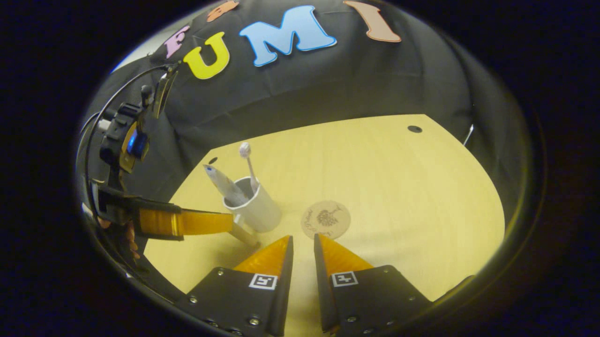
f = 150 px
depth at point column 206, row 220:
0.162 m
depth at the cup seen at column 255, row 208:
0.226 m
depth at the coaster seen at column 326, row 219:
0.255 m
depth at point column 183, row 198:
0.463 m
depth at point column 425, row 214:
0.193 m
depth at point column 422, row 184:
0.244 m
